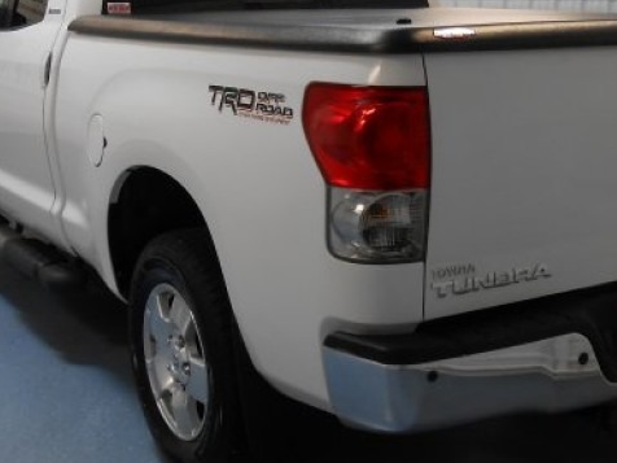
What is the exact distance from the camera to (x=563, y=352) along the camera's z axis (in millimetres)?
2134

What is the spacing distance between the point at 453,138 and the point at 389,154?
5.8 inches

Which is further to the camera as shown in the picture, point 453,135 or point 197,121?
point 197,121

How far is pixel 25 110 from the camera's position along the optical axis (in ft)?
12.4

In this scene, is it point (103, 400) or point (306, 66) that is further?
point (103, 400)

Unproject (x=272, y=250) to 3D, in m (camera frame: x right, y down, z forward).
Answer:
(-0.08, 0.04, 2.24)

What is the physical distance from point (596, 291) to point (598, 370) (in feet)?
0.68

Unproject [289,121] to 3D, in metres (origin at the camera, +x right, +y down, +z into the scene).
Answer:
(-0.04, -0.25, 2.14)

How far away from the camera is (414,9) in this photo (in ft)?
13.6

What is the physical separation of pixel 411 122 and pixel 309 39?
32 cm

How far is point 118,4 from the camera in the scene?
354 centimetres

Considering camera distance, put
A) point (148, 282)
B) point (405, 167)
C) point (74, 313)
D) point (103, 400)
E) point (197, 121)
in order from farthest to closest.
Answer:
point (74, 313) → point (103, 400) → point (148, 282) → point (197, 121) → point (405, 167)

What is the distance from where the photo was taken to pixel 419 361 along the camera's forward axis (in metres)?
1.98

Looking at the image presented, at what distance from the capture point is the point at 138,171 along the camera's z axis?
297 cm

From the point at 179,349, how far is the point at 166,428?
31 centimetres

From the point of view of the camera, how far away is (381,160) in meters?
1.97

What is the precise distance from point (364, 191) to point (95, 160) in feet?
4.60

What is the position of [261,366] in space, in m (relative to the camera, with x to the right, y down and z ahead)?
(-0.12, 0.34, 2.42)

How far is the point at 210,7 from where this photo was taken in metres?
3.77

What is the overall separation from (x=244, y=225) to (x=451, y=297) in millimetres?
554

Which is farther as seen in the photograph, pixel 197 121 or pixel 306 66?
pixel 197 121

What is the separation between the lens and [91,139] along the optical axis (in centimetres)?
315

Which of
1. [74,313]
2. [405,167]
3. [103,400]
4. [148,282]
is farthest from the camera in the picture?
[74,313]
